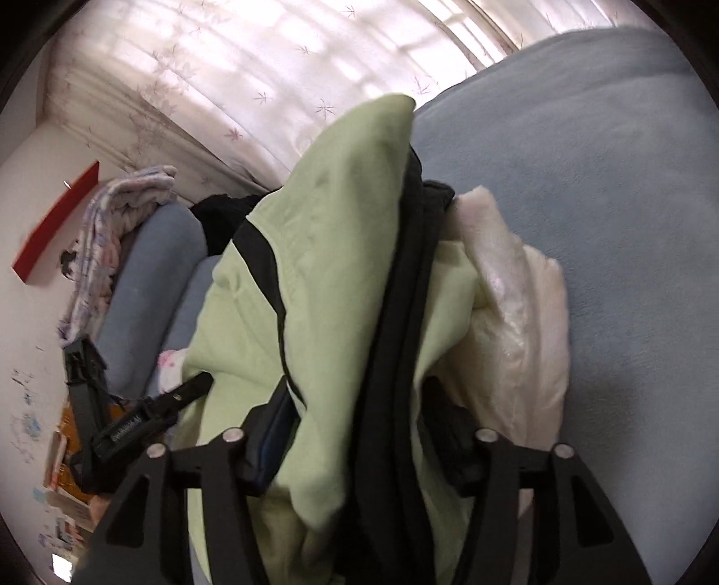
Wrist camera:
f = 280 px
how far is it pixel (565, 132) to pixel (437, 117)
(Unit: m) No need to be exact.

0.39

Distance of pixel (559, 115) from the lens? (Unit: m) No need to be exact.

0.24

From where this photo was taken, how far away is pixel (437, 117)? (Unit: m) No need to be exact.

0.52

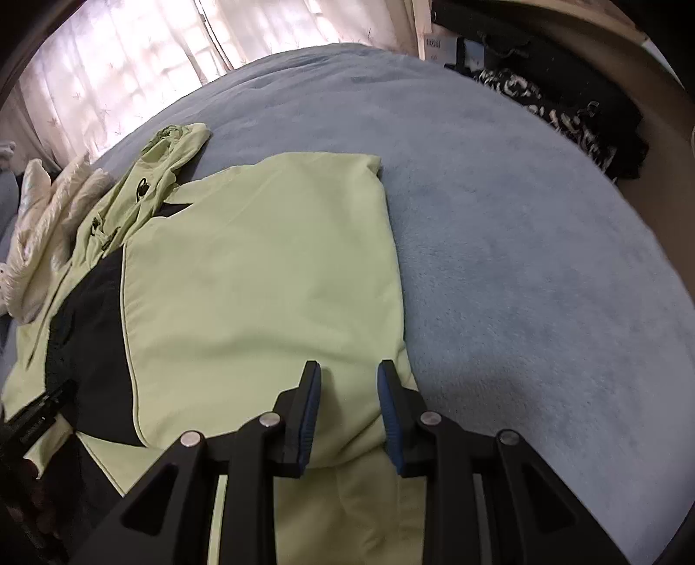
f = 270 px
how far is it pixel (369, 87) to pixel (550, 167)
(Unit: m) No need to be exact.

0.29

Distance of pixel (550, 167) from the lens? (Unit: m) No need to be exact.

0.17

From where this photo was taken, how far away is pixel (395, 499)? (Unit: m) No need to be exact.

0.08

